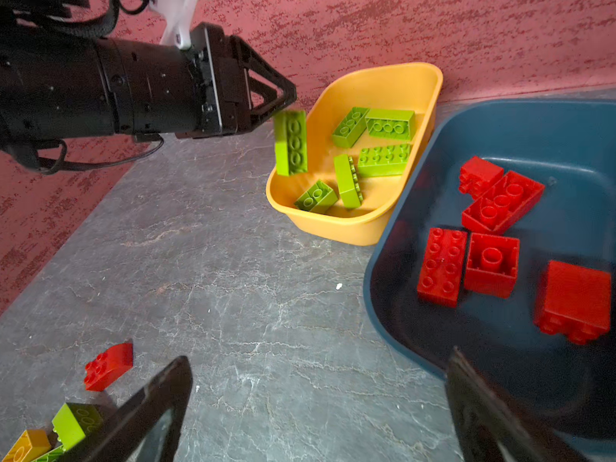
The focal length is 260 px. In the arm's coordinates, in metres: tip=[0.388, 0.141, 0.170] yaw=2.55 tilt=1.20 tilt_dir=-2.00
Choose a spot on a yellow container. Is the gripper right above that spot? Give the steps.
Yellow container: pixel (402, 85)
Going straight down, the gripper lands at: (384, 418)
Offset right in the image ≈ 0.097 m
Offset up in the image ≈ 0.348 m
Image right, in the arm's axes = (cos(yaw), sin(yaw)) = (cos(2.55), sin(2.55)) = (-0.830, 0.558)
Image up, in the arm's axes = (-sin(yaw), cos(yaw)) = (-0.558, -0.830)
Move = offset right × image right + offset up × image up = 0.097 × (-0.830, 0.558) + 0.348 × (-0.558, -0.830) = (-0.275, -0.235) m
New position = tip + move = (0.388, 0.141) + (-0.275, -0.235) = (0.113, -0.094) m
Distance to move = √((-0.275)² + (-0.235)²) = 0.362 m
Lined up (within 0.02 m)? 0.362 ≥ 0.02, so no
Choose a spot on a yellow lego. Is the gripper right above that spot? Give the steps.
Yellow lego: pixel (32, 445)
Going straight down, the gripper lands at: (384, 418)
Offset right in the image ≈ -0.388 m
Offset up in the image ≈ -0.010 m
Image right, in the arm's axes = (cos(yaw), sin(yaw)) = (cos(2.55), sin(2.55)) = (-0.830, 0.558)
Image up, in the arm's axes = (-sin(yaw), cos(yaw)) = (-0.558, -0.830)
Move = offset right × image right + offset up × image up = -0.388 × (-0.830, 0.558) + (-0.010) × (-0.558, -0.830) = (0.328, -0.208) m
New position = tip + move = (0.388, 0.141) + (0.328, -0.208) = (0.716, -0.067) m
Distance to move = √(0.328² + (-0.208)²) = 0.388 m
Lined up (within 0.02 m)? 0.388 ≥ 0.02, so no
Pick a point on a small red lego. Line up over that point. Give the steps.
Small red lego: pixel (107, 368)
Going straight down, the gripper lands at: (384, 418)
Offset right in the image ≈ -0.319 m
Offset up in the image ≈ 0.057 m
Image right, in the arm's axes = (cos(yaw), sin(yaw)) = (cos(2.55), sin(2.55)) = (-0.830, 0.558)
Image up, in the arm's axes = (-sin(yaw), cos(yaw)) = (-0.558, -0.830)
Move = offset right × image right + offset up × image up = -0.319 × (-0.830, 0.558) + 0.057 × (-0.558, -0.830) = (0.233, -0.225) m
New position = tip + move = (0.388, 0.141) + (0.233, -0.225) = (0.621, -0.084) m
Distance to move = √(0.233² + (-0.225)²) = 0.324 m
Lined up before the move (within 0.02 m)? 0.324 ≥ 0.02, so no
